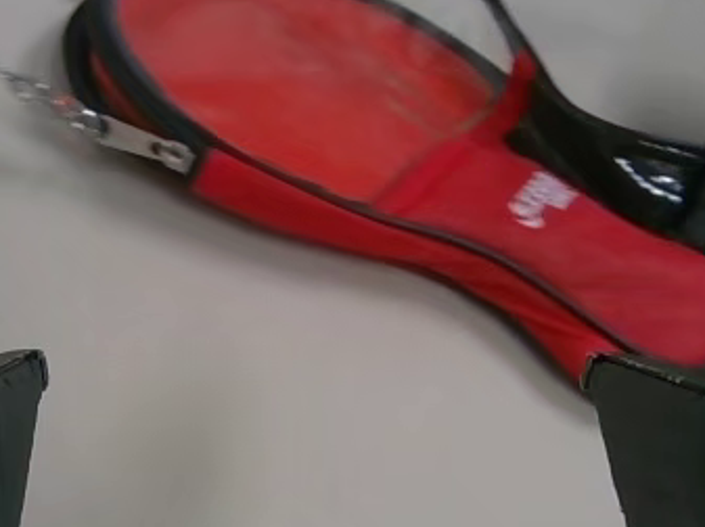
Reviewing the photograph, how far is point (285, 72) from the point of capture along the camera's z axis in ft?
0.971

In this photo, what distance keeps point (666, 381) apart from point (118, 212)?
190mm

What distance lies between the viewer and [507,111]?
32.5 cm

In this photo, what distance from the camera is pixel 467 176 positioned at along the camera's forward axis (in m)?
0.292

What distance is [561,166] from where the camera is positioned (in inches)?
12.45

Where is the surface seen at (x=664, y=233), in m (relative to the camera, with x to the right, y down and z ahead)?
(0.109, -0.010, 0.305)

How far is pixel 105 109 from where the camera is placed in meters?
0.252

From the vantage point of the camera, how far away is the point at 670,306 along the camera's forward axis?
0.273 m

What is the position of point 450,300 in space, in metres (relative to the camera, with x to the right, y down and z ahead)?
(0.032, 0.012, 0.279)

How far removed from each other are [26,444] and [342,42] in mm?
255

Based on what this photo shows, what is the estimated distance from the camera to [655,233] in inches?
11.92

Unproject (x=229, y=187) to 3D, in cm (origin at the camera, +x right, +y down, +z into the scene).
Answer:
(-3.6, -2.2, 24.1)

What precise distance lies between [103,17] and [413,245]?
0.396ft

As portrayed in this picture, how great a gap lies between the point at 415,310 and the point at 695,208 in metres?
0.114

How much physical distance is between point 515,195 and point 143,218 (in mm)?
127

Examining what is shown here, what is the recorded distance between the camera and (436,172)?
28.8cm

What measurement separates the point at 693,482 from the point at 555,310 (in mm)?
179

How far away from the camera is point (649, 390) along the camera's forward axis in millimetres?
94
